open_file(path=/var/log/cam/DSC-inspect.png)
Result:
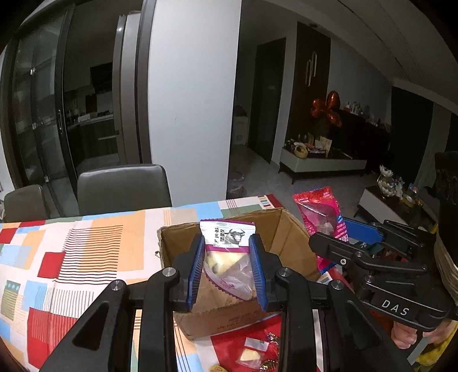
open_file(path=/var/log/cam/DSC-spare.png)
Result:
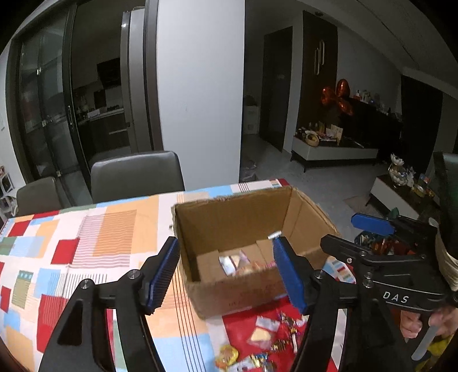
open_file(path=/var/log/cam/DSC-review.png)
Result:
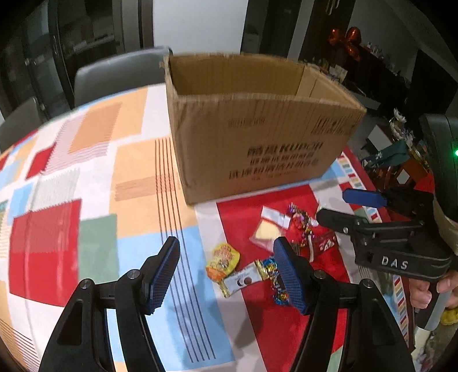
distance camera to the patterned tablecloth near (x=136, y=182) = 24.3 cm
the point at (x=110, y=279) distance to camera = 16.0 cm
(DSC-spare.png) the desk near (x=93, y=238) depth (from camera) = 37.3 cm
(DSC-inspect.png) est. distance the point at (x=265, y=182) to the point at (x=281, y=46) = 213.0 cm
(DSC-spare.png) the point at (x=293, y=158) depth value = 249.9 cm
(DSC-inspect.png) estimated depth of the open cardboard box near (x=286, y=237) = 32.5 cm
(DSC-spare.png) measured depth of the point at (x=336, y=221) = 147.2 cm
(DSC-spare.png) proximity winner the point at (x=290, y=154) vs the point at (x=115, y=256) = the point at (x=115, y=256)
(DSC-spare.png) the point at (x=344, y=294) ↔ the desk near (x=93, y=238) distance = 54.3 cm
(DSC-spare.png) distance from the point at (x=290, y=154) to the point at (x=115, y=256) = 261.1 cm
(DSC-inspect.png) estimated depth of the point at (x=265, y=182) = 226.9 cm
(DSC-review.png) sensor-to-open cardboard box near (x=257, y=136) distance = 15.6 cm
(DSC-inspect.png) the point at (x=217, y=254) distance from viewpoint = 11.5 cm
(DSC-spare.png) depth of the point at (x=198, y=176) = 144.5 cm
